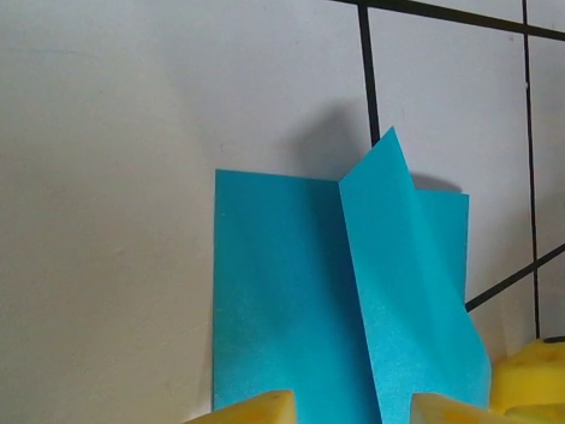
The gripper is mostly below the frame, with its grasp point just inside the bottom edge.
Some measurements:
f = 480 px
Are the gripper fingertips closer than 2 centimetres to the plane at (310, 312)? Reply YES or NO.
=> NO
